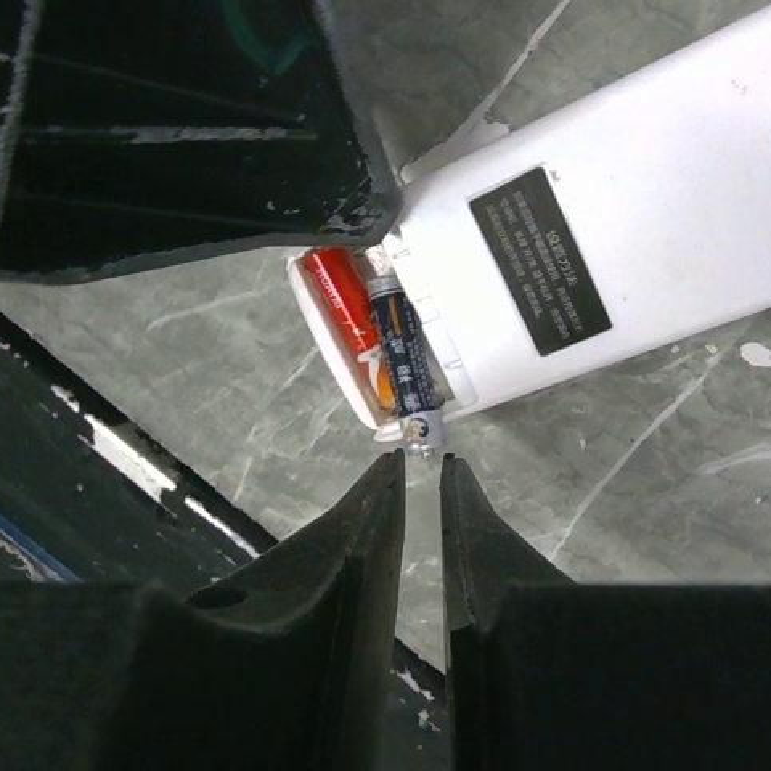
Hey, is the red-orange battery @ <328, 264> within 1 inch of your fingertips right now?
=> No
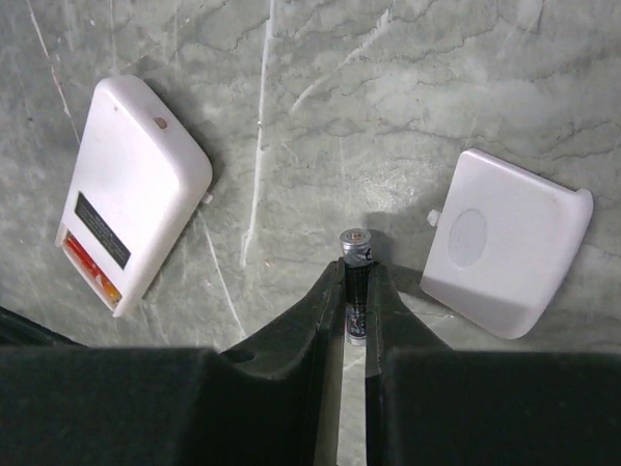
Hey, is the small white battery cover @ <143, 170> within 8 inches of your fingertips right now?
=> Yes
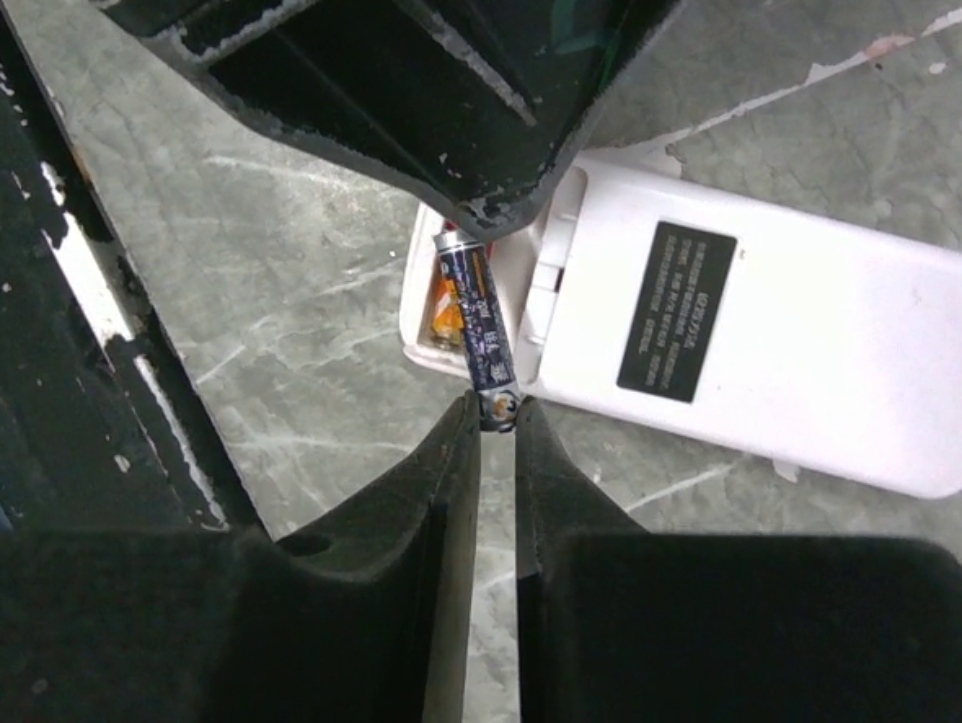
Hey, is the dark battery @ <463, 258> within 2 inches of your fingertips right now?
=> Yes
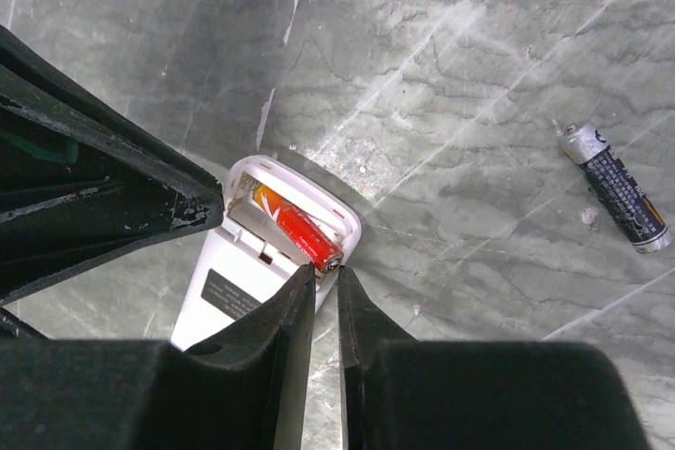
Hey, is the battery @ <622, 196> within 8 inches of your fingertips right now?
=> Yes
